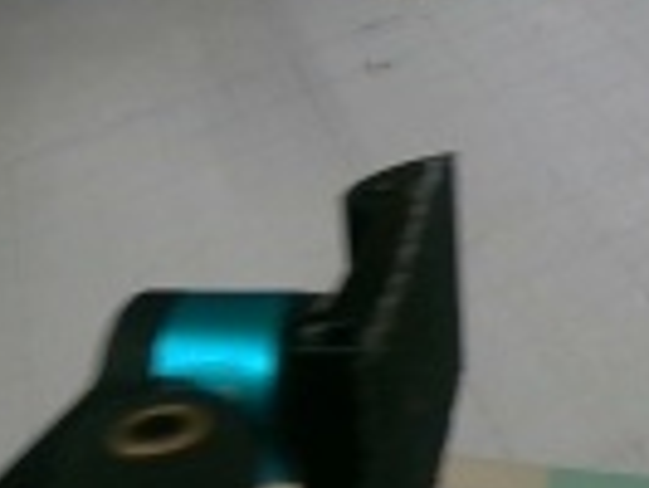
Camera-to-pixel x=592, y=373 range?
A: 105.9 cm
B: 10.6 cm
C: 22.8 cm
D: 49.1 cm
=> C
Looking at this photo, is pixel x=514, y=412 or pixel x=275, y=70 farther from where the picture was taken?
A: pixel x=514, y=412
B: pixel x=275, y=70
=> B
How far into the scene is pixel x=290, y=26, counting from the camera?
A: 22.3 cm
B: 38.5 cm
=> B
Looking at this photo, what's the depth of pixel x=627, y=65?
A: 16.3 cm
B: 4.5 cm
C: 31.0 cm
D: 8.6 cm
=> C
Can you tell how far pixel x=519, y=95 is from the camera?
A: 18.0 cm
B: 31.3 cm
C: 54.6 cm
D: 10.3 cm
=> B
